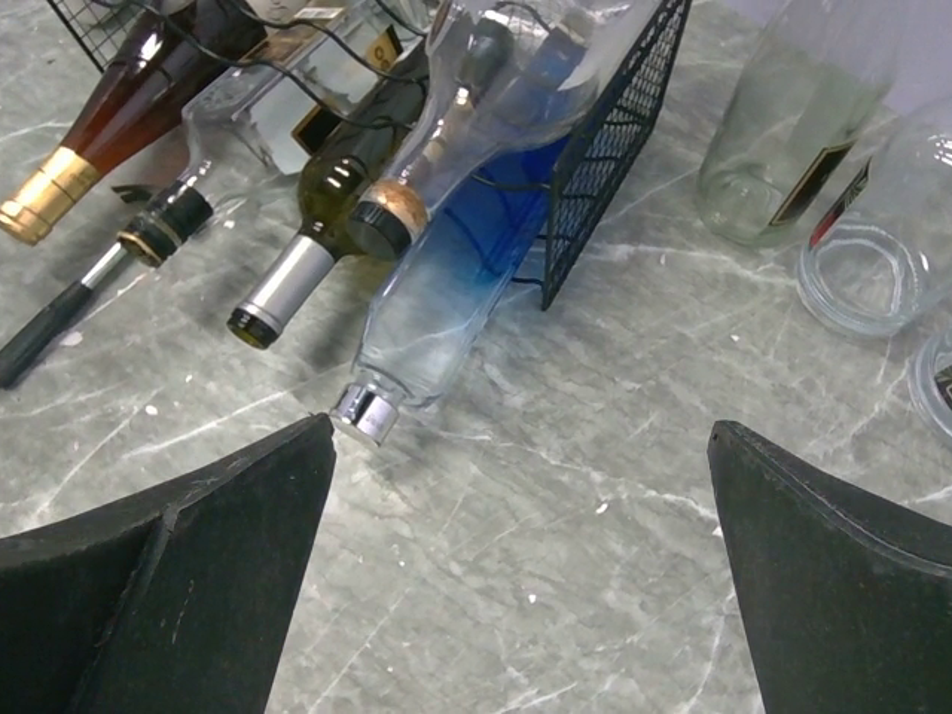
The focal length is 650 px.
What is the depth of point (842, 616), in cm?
8.2
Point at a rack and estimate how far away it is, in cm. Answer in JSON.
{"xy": [616, 142], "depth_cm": 49.7}
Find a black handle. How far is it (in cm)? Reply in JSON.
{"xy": [12, 360], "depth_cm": 40.3}
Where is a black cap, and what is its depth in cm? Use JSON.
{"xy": [380, 234], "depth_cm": 27.2}
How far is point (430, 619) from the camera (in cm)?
36.9
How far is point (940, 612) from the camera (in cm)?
6.1
